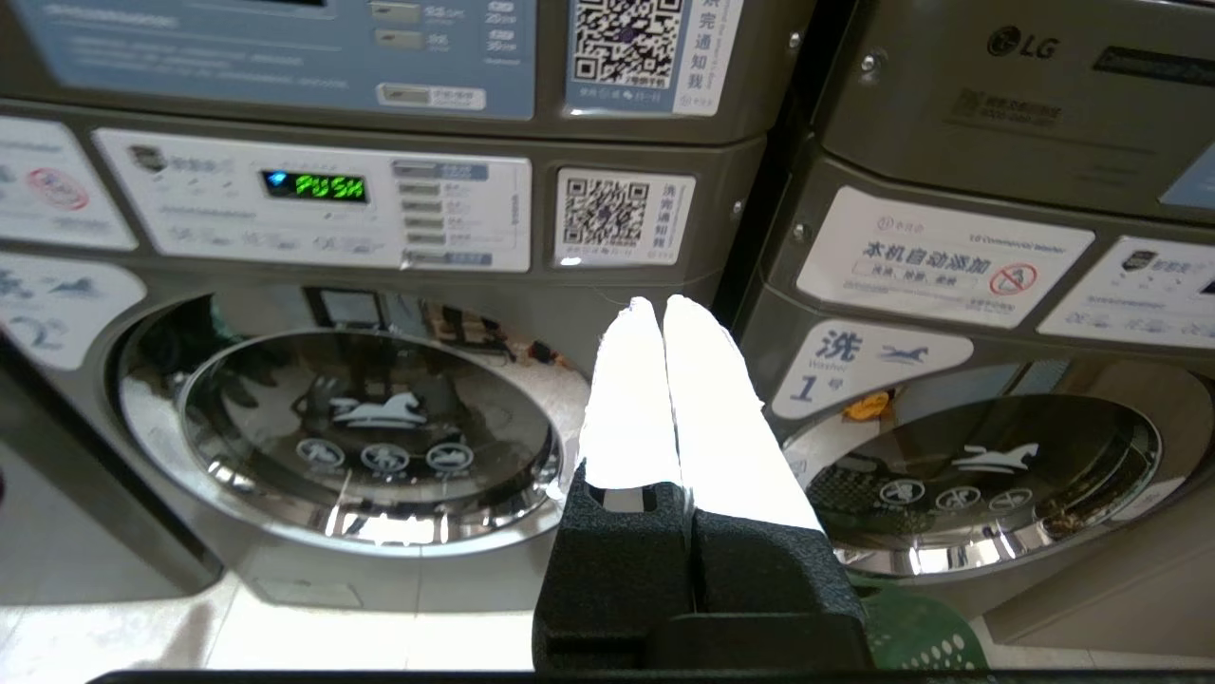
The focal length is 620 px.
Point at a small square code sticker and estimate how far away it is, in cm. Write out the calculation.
Location: (622, 210)
Edge pixels: (559, 216), (686, 223)
Size in pixels = √((686 − 559)² + (223 − 216)²) = 127 px
True size ≈ 9.8 cm
Depth = focal length × true size ÷ size in pixels = 620 × 9.8 ÷ 127 = 47.8 cm
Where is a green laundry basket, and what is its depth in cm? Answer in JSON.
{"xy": [922, 637], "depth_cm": 99.3}
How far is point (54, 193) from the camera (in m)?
0.43
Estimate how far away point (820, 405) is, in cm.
62.2
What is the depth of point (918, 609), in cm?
94.7
